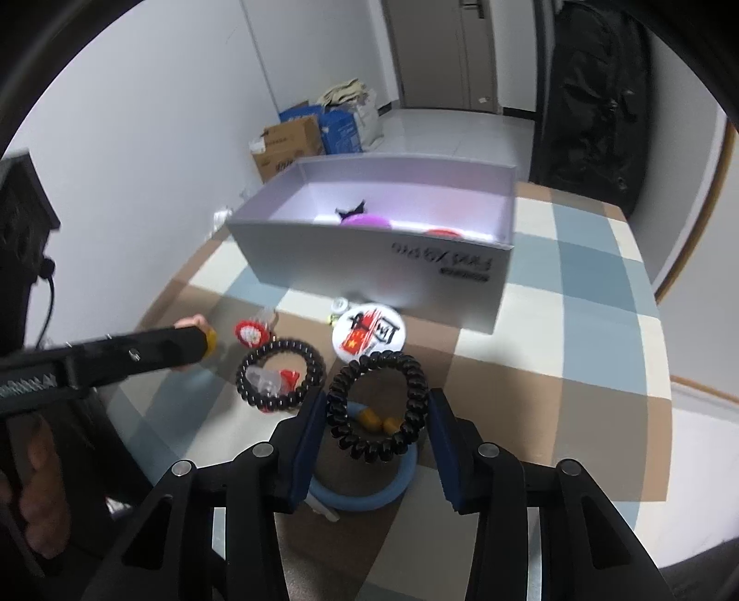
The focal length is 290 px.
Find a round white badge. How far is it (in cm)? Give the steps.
Location: (368, 328)
Endpoints: (332, 338), (403, 321)
Span in pixels = sqrt((403 - 332)^2 + (338 - 321)^2) = 73 px
Real span ≈ 4.2 cm
Depth = focal length * real span / span in pixels = 290 * 4.2 / 73 = 16.7 cm
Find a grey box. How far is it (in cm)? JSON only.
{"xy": [291, 238], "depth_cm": 15.5}
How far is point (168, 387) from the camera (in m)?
0.165
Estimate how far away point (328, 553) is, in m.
0.096
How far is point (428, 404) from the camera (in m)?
0.107
